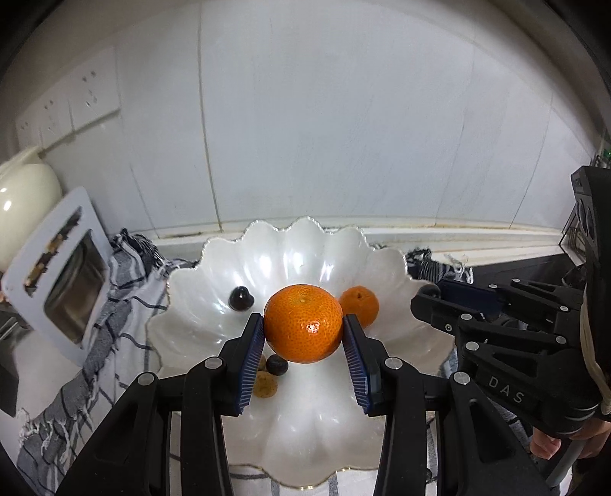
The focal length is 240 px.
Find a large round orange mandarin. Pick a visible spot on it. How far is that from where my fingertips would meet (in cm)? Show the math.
Where the fingertips would meet: pixel (302, 320), depth ≈ 13.1 cm
Large round orange mandarin: pixel (302, 319), depth ≈ 10.7 cm
Ahead = object depth − fingertip depth = 10.7 − 13.1 = -2.4 cm
Right of the fingertips ≈ 0.0 cm
Down from the fingertips ≈ -0.7 cm
Total distance = √(ahead² + right² + down²) = √((-2.4)² + 0.0² + (-0.7)²) = 2.5 cm
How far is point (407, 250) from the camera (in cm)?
35.8
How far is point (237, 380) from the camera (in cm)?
7.2
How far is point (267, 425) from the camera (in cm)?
16.9
